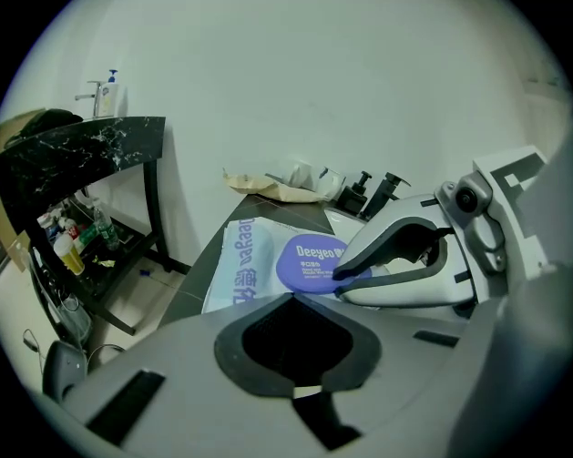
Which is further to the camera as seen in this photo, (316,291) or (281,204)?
(281,204)

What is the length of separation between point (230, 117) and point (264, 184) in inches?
12.53

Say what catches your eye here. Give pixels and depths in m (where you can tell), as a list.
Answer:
- round purple lid (306,259): 0.136 m
- black marble-topped shelf (83,150)

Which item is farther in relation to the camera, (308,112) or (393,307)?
(308,112)

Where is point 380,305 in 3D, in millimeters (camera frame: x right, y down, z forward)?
(65, 54, 77)

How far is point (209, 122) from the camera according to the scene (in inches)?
14.03

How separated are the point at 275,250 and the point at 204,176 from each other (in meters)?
0.493

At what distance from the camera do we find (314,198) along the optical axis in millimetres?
358

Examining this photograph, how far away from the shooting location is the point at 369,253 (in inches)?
3.84

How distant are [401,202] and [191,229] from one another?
744mm

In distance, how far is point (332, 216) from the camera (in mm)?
389

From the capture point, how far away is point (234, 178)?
8.93 inches

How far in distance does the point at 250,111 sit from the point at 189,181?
346mm

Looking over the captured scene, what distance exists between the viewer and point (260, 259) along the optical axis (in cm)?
11.0

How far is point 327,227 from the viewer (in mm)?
278

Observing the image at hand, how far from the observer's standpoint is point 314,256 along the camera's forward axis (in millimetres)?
141

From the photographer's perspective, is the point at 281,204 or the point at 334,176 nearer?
the point at 281,204

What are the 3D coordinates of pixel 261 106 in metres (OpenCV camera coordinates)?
(-0.078, -0.378, 0.339)
